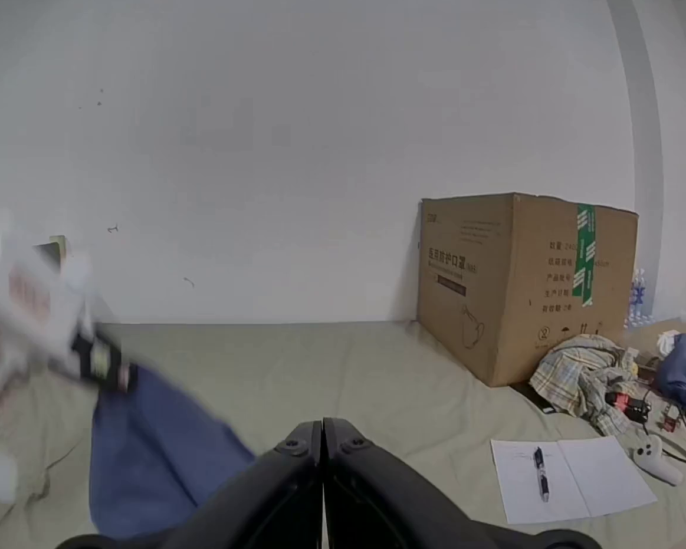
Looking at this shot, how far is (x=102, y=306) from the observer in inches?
46.47

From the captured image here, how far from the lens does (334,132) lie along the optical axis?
119.9cm

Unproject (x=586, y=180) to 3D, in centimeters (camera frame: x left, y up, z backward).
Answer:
(-118.8, 45.8, -132.1)

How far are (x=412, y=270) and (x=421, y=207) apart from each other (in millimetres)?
256

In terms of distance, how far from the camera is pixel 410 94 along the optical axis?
1.197m

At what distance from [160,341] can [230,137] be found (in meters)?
0.786

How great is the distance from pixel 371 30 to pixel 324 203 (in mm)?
749

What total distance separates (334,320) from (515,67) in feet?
4.544

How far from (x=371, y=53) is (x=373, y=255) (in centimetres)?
81.7

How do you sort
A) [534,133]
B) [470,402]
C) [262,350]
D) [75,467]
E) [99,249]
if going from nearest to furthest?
[75,467], [470,402], [262,350], [99,249], [534,133]

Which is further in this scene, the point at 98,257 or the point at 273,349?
the point at 98,257

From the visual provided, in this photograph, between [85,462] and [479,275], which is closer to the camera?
[85,462]

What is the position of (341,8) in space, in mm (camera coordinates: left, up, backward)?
(-7, 1086, -1094)

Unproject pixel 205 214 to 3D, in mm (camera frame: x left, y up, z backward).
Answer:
(519, 230, -1190)

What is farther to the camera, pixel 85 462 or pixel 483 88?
pixel 483 88

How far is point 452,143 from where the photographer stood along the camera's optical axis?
125.2cm

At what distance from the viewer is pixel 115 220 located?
1.135 metres

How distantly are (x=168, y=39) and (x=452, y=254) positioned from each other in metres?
1.386

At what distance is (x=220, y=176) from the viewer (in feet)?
3.849

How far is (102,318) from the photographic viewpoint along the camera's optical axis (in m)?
1.187

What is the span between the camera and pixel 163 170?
1.135 metres

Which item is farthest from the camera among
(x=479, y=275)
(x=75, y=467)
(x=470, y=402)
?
(x=479, y=275)

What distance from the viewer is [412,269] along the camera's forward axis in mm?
1344
